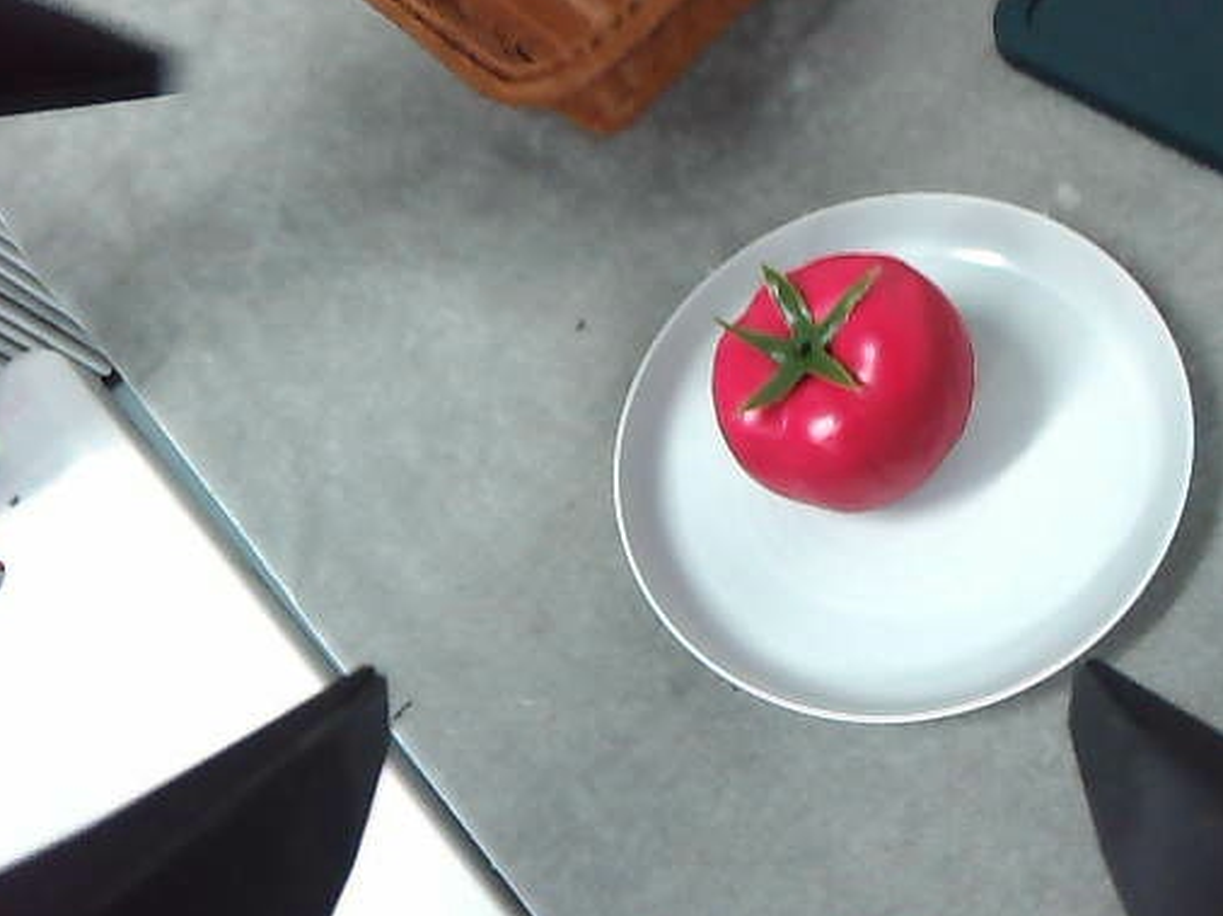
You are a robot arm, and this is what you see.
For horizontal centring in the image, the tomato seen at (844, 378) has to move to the left.
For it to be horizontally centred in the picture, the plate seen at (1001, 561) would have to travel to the left.
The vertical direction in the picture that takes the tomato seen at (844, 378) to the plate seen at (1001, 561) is down.
